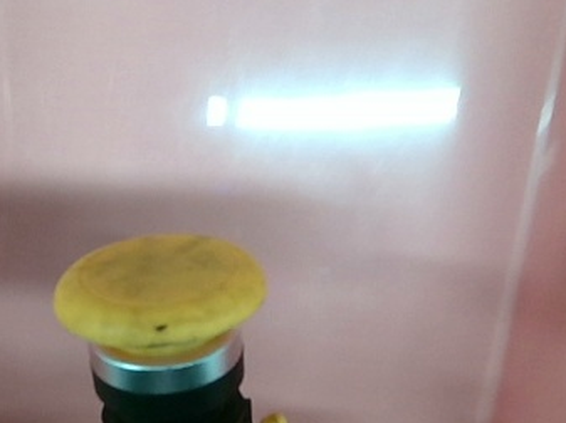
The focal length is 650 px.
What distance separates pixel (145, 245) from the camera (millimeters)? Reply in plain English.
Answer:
The estimated depth of pixel (145, 245) from the camera is 139 millimeters.
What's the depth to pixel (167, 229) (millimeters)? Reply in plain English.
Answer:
Measured from the camera, pixel (167, 229) is 203 millimeters away.
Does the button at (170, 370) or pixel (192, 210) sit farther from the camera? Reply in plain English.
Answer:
Between the button at (170, 370) and pixel (192, 210), the more distant from the lens is pixel (192, 210).
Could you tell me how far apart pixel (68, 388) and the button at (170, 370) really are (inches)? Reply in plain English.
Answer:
Pixel (68, 388) and the button at (170, 370) are 4.1 inches apart.
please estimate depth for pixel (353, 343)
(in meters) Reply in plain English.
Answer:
Measured from the camera, pixel (353, 343) is 0.207 meters away.
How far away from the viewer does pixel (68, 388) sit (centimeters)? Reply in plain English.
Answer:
Pixel (68, 388) appears at a camera distance of 20.4 centimeters.
